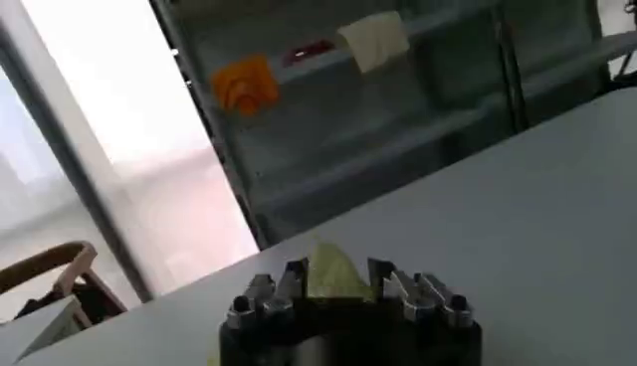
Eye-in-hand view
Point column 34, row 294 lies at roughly 147.9 cm from the camera.
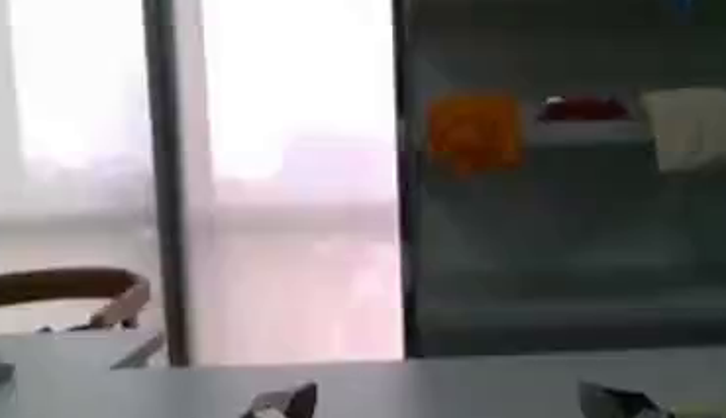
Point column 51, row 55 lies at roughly 195.1 cm from the camera.
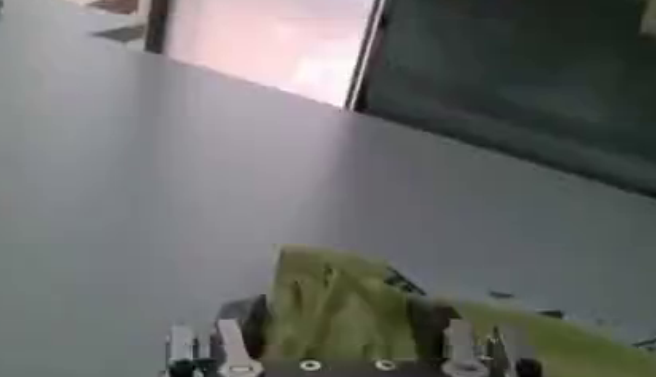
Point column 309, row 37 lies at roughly 167.9 cm from the camera.
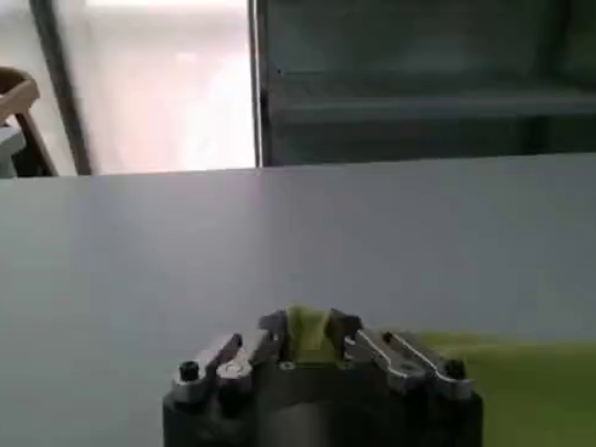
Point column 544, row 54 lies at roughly 128.2 cm from the camera.
